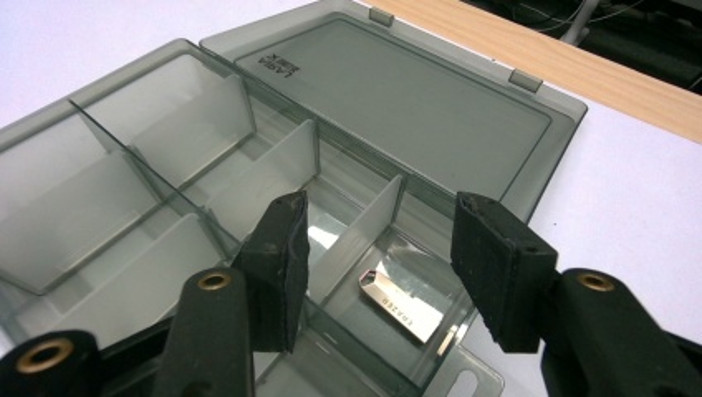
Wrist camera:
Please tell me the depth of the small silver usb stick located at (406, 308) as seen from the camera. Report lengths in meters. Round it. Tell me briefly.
It's roughly 0.15 metres from the lens.
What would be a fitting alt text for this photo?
Black gripper jaws reach over an open, divided plastic case with a small shiny metal item in one compartment.
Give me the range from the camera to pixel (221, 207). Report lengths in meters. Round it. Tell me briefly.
Estimated at 0.14 metres.
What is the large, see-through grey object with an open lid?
A plastic compartment box
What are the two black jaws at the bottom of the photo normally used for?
They are used for gripping and picking up objects.
